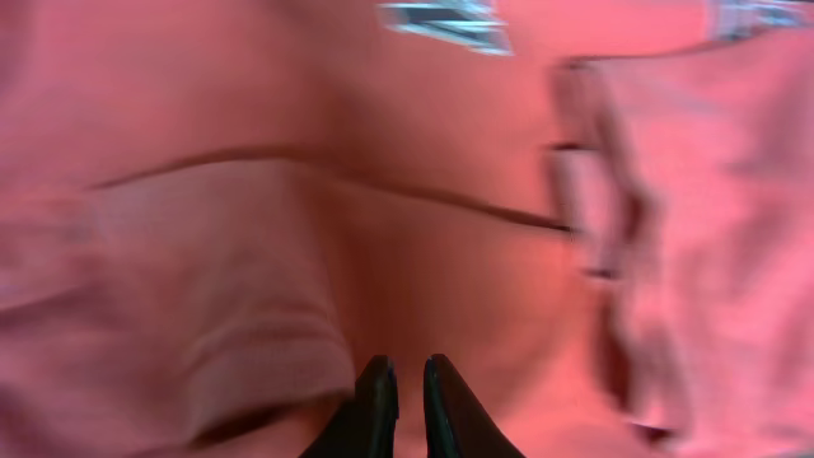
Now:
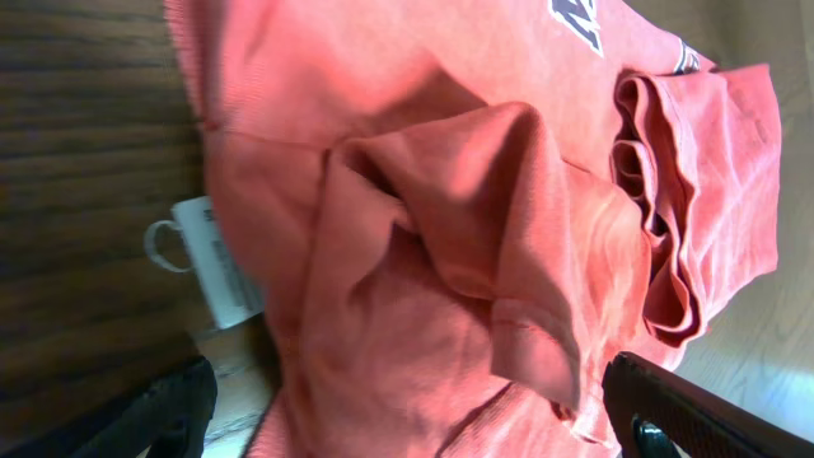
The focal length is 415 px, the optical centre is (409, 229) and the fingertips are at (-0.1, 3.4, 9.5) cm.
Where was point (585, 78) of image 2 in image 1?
[469, 87]
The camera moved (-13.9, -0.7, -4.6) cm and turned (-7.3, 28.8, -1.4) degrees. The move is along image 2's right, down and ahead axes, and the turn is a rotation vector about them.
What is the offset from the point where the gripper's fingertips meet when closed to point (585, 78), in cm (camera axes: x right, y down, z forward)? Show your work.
Same point in image 1: (469, 87)
Lens distortion: small
Corrected for the turn = (469, 87) rotated by (7.3, -28.8, 1.4) degrees = (255, 13)
Shift in x = 255 - 585 = -330 px
Pixels from centre = 255 - 409 = -154 px
Depth = (focal length × move right - pixels from centre × move ahead) / shift = (415 × (-13.9) - (-154) × (-4.6)) / (-330) = (-5768.5 - 708.4) / (-330) = -6476.9 / (-330) = 19.6 cm
Right of the camera = (x - centre x) × depth / focal length = (585 - 409) × 19.6 / 415 = 8.3 cm
Down from the camera = (y - centre y) × depth / focal length = (78 - 229) × 19.6 / 415 = -7.1 cm
Offset = (right, down, depth) - fingertips = (8.3, -7.1, 19.6) - (-0.1, 3.4, 9.5) = (8.4, -10.5, 10.1) cm
Between the fingers? no
